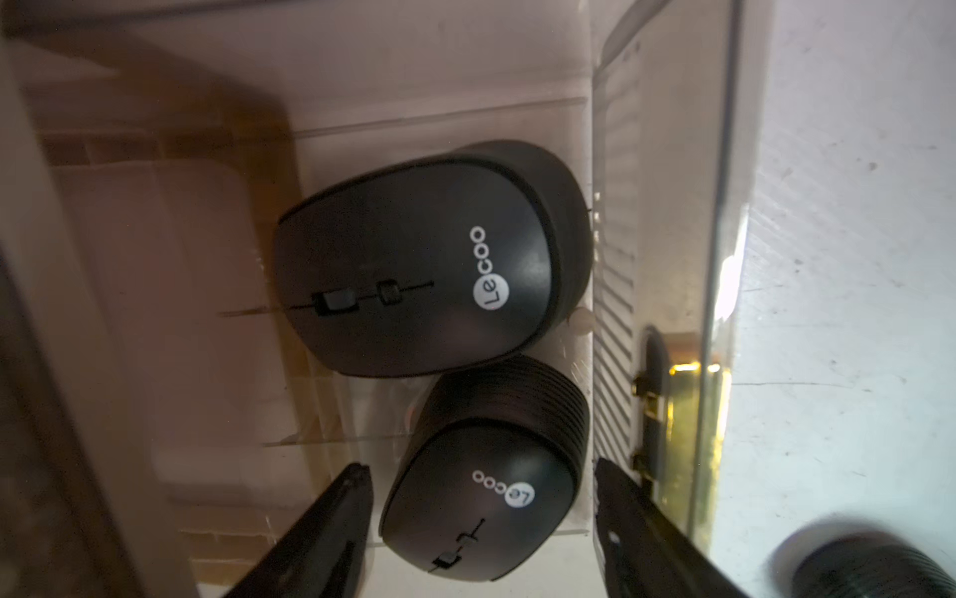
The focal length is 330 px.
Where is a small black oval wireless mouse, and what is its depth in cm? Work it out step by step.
Location: (433, 260)
Endpoints: (408, 162), (462, 366)
Apparent size = sqrt((462 - 408)^2 + (366 - 162)^2) = 211 px
Actual size: about 5.4 cm
Depth = focal length * actual size / apparent size = 330 * 5.4 / 211 = 8.4 cm
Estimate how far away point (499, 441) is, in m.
0.10
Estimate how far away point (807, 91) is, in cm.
11.1
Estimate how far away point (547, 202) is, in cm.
8.8
